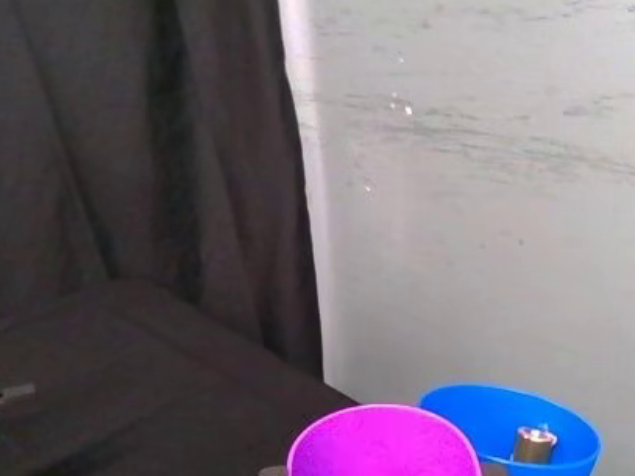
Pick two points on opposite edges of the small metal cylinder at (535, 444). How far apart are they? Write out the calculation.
True size: about 1.9 cm
Endpoints: (514, 444), (556, 444)
Apparent size = 556 - 514 = 42 px
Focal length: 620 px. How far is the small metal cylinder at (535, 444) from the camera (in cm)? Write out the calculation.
Distance = focal length * true size / apparent size = 620 * 1.9 / 42 = 28.0 cm
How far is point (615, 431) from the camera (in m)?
0.70
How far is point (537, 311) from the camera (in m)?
0.72
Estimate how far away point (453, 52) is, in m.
0.67
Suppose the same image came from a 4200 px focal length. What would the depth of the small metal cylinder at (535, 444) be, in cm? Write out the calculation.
Distance = focal length * true size / apparent size = 4200 * 1.9 / 42 = 190.0 cm
